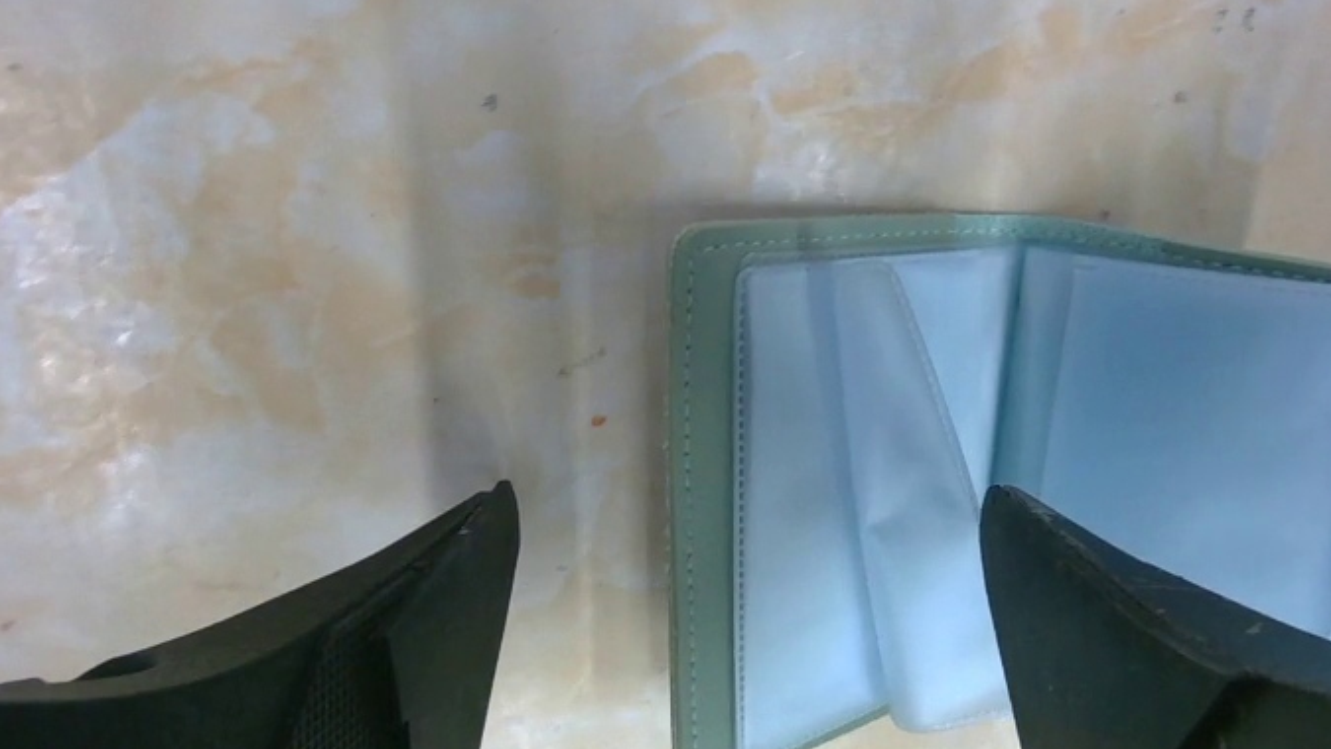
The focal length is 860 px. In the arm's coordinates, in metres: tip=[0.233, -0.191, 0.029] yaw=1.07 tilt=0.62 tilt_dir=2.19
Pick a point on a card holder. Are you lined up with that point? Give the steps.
Card holder: pixel (1276, 416)
Where the gripper would land if lowered straight down: (740, 499)
Gap right in the image ≈ 0.078 m
Gap up in the image ≈ 0.020 m
Image right, in the arm's axes = (cos(yaw), sin(yaw)) = (cos(1.07), sin(1.07)) = (0.480, 0.877)
Image up, in the arm's axes = (-sin(yaw), cos(yaw)) = (-0.877, 0.480)
Move = gap right × image right + gap up × image up = 0.078 × (0.480, 0.877) + 0.020 × (-0.877, 0.480) = (0.020, 0.078) m
New position = tip + move = (0.233, -0.191) + (0.020, 0.078) = (0.253, -0.113) m
Distance to move = √(0.020² + 0.078²) = 0.081 m
Lined up (within 0.02 m)? 0.081 ≥ 0.02, so no
